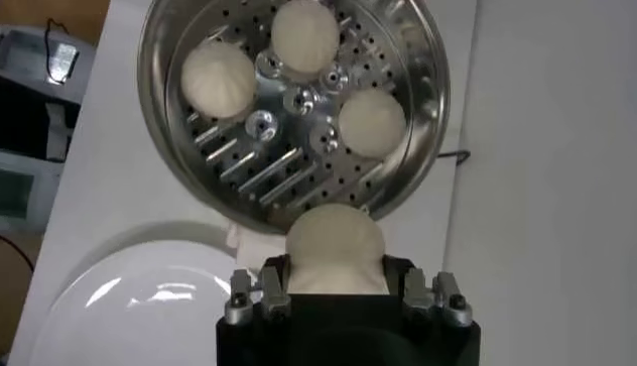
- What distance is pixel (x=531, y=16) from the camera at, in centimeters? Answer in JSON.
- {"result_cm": 46.8}
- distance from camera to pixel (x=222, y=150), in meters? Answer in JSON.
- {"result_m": 0.364}
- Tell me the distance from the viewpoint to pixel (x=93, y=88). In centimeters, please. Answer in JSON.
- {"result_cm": 48.0}
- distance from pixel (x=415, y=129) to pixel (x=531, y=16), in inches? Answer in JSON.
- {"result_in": 11.5}
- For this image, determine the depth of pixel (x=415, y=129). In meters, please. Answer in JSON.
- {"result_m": 0.359}
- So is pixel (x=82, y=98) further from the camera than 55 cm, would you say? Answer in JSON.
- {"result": true}
